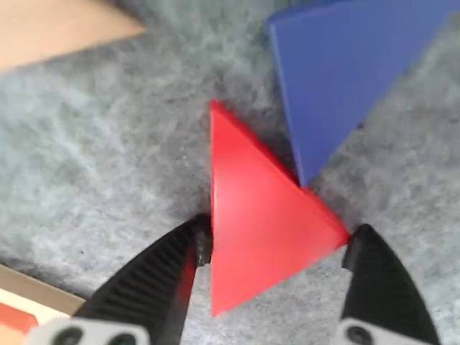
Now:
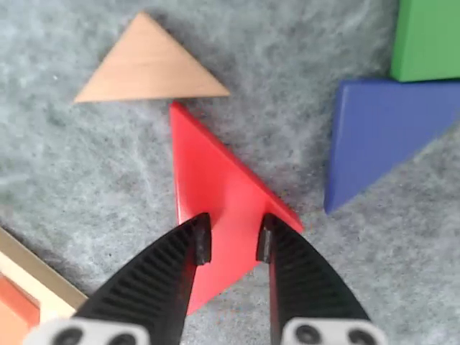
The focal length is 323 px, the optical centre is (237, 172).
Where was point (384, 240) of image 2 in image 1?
[398, 180]
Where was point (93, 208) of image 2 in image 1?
[42, 206]
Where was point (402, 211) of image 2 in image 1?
[415, 142]
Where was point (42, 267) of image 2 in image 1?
[15, 277]
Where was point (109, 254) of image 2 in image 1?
[81, 252]
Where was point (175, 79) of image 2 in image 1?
[61, 25]
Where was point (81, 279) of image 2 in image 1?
[62, 280]
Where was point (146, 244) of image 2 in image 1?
[116, 234]
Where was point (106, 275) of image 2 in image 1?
[87, 273]
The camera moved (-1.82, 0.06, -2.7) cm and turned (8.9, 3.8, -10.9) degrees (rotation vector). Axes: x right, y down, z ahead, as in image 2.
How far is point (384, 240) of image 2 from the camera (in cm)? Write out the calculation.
Same point in image 1: (398, 180)
Lens distortion: small
Without the rotation = (398, 180) rotated by (-8.9, -3.8, 10.9) degrees = (366, 258)
Shift in x = 366 − 384 = -18 px
Pixels from centre = 366 − 237 = 129 px
Depth = (focal length × move right − pixels from centre × move ahead) ÷ shift = (323 × (-1.82) − 129 × (-2.7)) ÷ (-18) = (-587.86 − (-348.3)) ÷ (-18) = -239.56 ÷ (-18) = 13.3 cm
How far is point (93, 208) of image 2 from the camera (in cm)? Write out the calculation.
Same point in image 1: (42, 206)
Lens distortion: small
Without the rotation = (42, 206) rotated by (-8.9, -3.8, 10.9) degrees = (-1, 218)
Shift in x = -1 − 93 = -94 px
Pixels from centre = -1 − 237 = -238 px
Depth = (focal length × move right − pixels from centre × move ahead) ÷ shift = (323 × (-1.82) − (-238) × (-2.7)) ÷ (-94) = (-587.86 − 642.6) ÷ (-94) = -1230.46 ÷ (-94) = 13.1 cm
